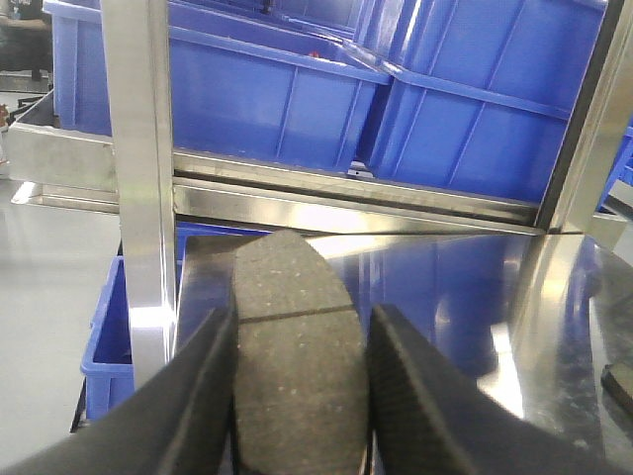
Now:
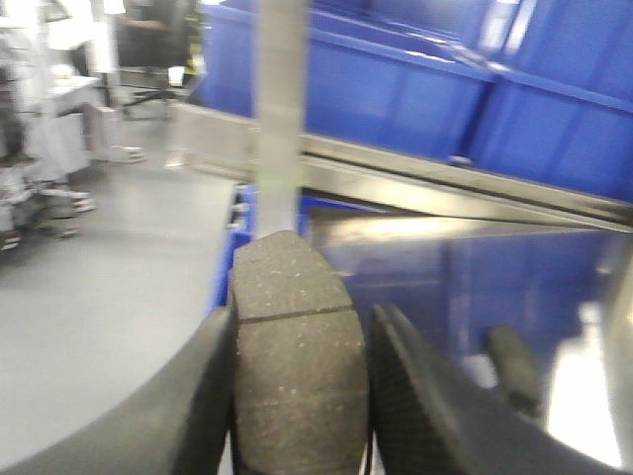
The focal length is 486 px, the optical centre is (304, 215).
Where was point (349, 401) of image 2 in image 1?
moved
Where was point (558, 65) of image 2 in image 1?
[450, 65]
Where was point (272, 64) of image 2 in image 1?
[123, 73]
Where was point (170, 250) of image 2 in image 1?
[66, 276]
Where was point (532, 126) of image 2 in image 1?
[429, 130]
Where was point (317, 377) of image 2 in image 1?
moved
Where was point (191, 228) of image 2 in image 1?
[90, 247]
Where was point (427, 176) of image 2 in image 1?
[324, 191]
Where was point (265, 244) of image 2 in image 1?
moved
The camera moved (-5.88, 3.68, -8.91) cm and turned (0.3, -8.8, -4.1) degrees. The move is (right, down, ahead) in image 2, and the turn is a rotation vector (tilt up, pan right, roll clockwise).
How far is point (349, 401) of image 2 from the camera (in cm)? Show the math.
Match in image 1: it moved, so can't triangulate
Estimated depth: about 10.2 cm
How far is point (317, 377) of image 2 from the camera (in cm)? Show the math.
Match in image 1: it moved, so can't triangulate
Estimated depth: about 10.2 cm
